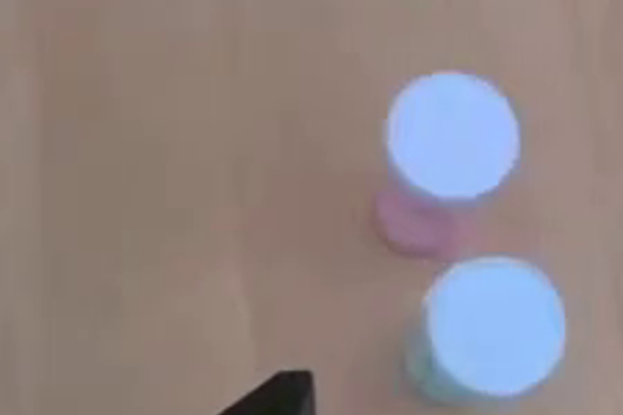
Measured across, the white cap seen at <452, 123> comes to 0.026 m.
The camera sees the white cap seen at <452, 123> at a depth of 0.173 m.
